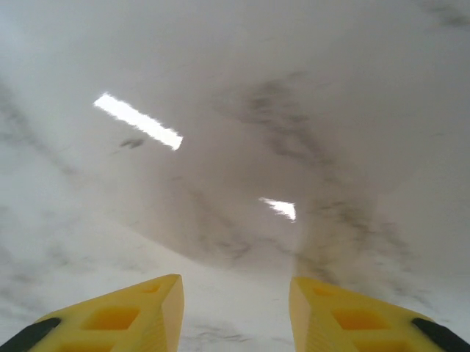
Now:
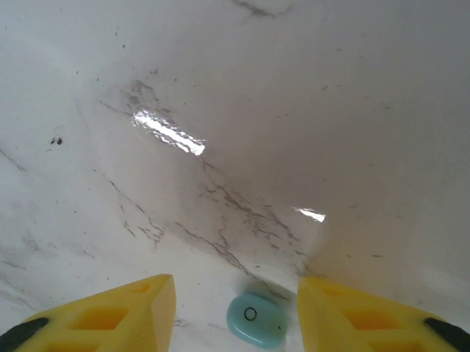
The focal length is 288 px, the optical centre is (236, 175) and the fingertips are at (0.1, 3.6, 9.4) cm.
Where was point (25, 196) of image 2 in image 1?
[63, 204]
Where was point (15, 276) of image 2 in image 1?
[24, 290]
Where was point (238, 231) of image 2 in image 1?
[343, 247]
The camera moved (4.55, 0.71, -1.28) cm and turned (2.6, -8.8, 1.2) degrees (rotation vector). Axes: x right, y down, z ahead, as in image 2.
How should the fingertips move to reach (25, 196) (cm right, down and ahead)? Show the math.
Same point in image 1: (63, 204)
Lens distortion: small
With the camera's turn undone = (63, 204) rotated by (-2.6, 8.8, -1.2) degrees = (118, 218)
Parallax in x = 118 - 25 = 93 px
Pixels from centre = 118 - 236 = -118 px
Depth = (focal length · move right - pixels from centre · move ahead) / parallax = (288 · 4.55 - (-118) · (-1.28)) / 93 = (1310.4 - 151.04) / 93 = 1159.36 / 93 = 12.5 cm
Right of the camera = (x - centre x) · depth / focal length = (25 - 236) · 12.5 / 288 = -9.2 cm
Down from the camera = (y - centre y) · depth / focal length = (196 - 175) · 12.5 / 288 = 0.9 cm
Offset = (right, down, depth) - fingertips = (-9.2, 0.9, 12.5) - (0.1, 3.6, 9.4) = (-9.3, -2.7, 3.1) cm
Is that point where the fingertips would close? no
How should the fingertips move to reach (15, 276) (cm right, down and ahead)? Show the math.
Same point in image 1: (24, 290)
Lens distortion: small
With the camera's turn undone = (24, 290) rotated by (-2.6, 8.8, -1.2) degrees = (85, 298)
Parallax in x = 85 - 15 = 70 px
Pixels from centre = 85 - 236 = -151 px
Depth = (focal length · move right - pixels from centre · move ahead) / parallax = (288 · 4.55 - (-151) · (-1.28)) / 70 = (1310.4 - 193.28) / 70 = 1117.12 / 70 = 16.0 cm
Right of the camera ≈ -12.4 cm
Down from the camera ≈ 5.7 cm
Offset = (right, down, depth) - fingertips = (-12.4, 5.7, 16.0) - (0.1, 3.6, 9.4) = (-12.5, 2.1, 6.6) cm
Is that point where the fingertips would close? no
